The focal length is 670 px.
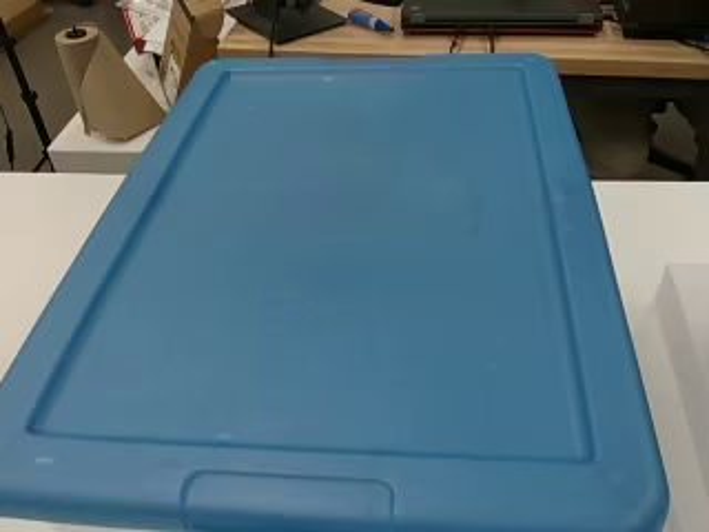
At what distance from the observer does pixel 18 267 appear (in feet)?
2.22

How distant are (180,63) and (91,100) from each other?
0.20 m

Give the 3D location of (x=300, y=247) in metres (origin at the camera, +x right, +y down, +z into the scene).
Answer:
(-0.033, -0.011, 0.386)

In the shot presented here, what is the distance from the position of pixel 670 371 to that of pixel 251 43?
3.171 feet

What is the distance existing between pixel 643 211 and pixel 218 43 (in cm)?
87.7

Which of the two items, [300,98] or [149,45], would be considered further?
[149,45]

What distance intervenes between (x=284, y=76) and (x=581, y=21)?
833 mm

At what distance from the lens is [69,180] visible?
78.4 centimetres

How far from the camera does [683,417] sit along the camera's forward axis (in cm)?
52.6

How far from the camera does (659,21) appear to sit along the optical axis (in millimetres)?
1137

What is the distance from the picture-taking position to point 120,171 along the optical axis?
1.41 meters

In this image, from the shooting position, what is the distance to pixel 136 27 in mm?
1530

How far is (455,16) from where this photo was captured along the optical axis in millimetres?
1208

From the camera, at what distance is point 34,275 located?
2.184 feet

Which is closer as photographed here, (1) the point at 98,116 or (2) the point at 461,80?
(2) the point at 461,80

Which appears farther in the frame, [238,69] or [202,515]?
[238,69]

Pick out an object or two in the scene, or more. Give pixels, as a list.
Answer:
- blue lid (344, 289)

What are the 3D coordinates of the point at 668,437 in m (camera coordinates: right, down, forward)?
(0.235, 0.131, 0.515)
